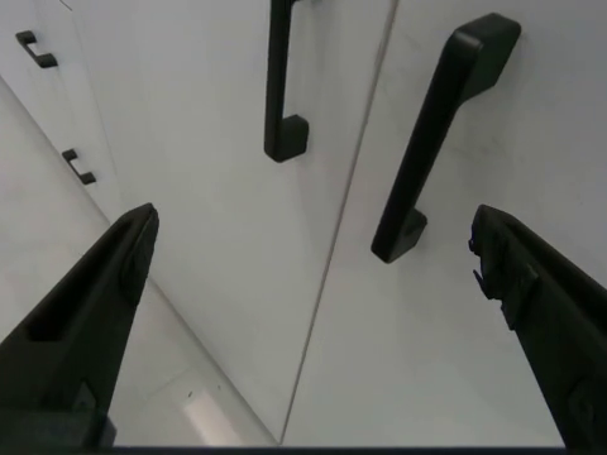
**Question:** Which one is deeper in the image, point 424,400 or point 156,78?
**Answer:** point 156,78

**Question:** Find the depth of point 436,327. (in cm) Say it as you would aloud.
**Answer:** twenty centimetres

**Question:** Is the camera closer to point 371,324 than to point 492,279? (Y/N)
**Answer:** N

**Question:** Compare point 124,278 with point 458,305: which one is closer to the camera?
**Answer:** point 124,278

